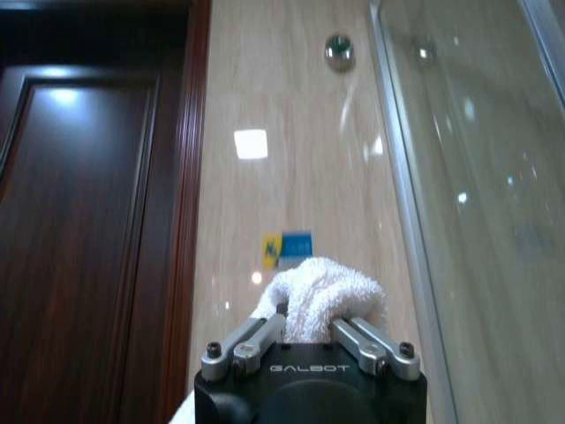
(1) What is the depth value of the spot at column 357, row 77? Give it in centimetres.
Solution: 82.5 centimetres
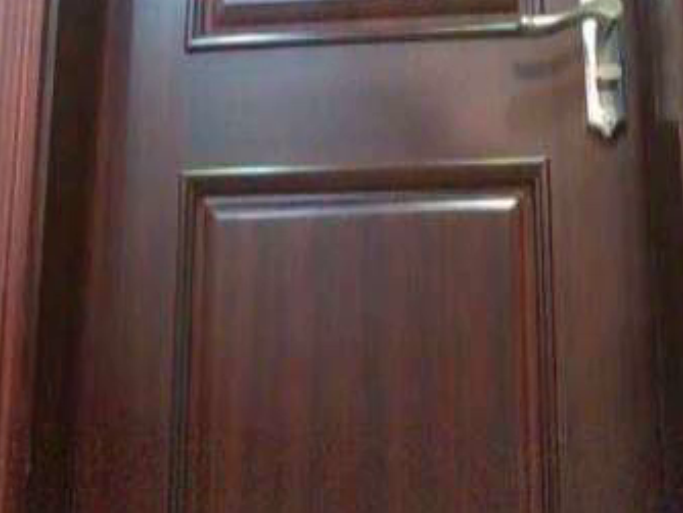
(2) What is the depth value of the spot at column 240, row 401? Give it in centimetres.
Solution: 75.7 centimetres
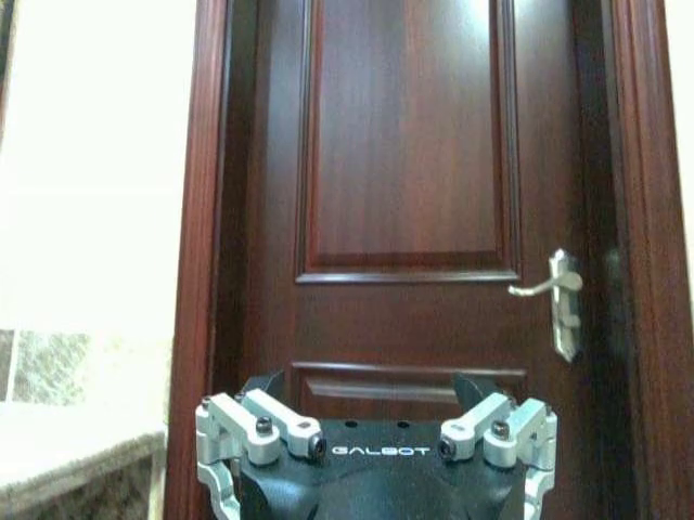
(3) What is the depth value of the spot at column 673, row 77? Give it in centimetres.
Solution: 51.4 centimetres
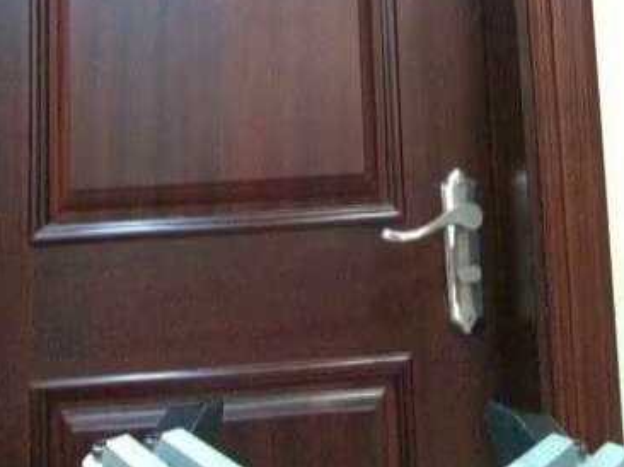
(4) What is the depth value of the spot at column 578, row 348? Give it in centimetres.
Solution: 53.3 centimetres
